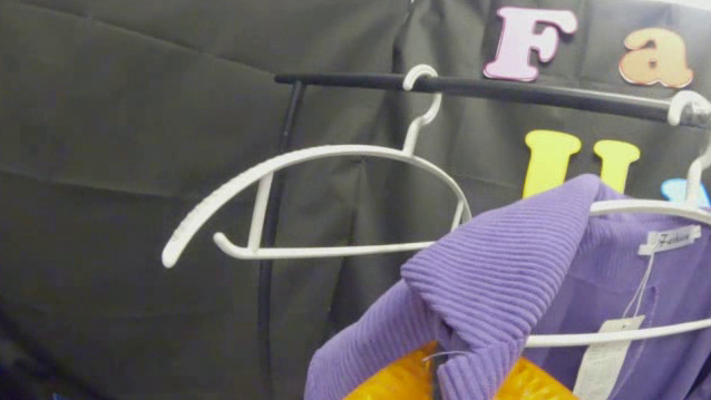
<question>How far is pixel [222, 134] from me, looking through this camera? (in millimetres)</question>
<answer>roughly 872 mm</answer>
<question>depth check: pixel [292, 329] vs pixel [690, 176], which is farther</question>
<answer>pixel [292, 329]</answer>
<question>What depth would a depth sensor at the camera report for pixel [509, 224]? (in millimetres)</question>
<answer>roughly 154 mm</answer>
